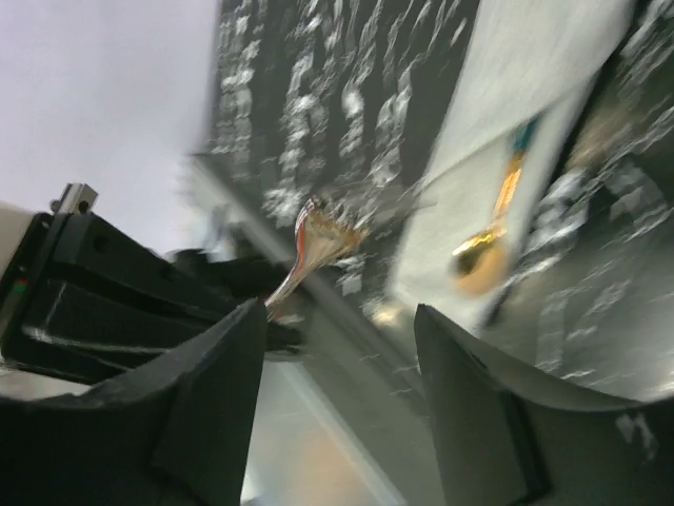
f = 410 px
Q1. Which way is the gold spoon at pixel column 480, row 258 from the fingertips, left or right, and how far in mm?
A1. 98 mm right

Q2. what's the forward distance to the gold spoon at pixel column 480, row 258 from the fingertips along the gripper's pointing direction
(in mm)
A2. 100 mm

